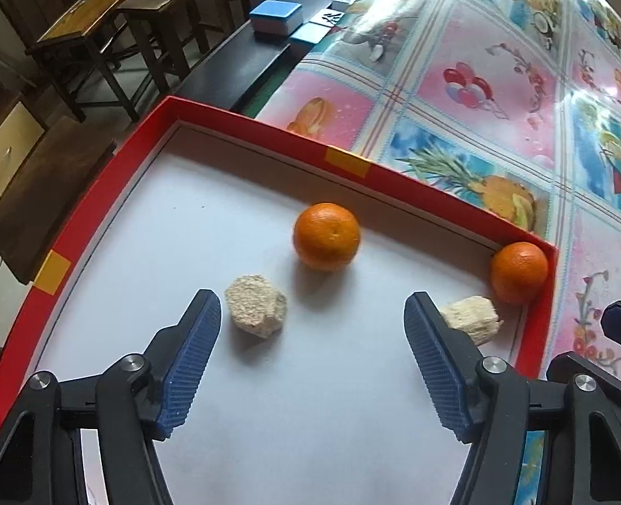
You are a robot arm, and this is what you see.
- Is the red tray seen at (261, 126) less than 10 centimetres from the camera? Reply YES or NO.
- NO
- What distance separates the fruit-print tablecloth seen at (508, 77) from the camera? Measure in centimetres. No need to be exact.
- 23 centimetres
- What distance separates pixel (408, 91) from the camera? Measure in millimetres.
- 219 millimetres
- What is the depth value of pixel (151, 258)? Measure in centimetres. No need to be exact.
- 18 centimetres
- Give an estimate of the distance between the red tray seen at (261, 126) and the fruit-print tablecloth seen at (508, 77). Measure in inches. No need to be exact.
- 9 inches
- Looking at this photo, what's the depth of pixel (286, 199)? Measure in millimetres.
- 195 millimetres
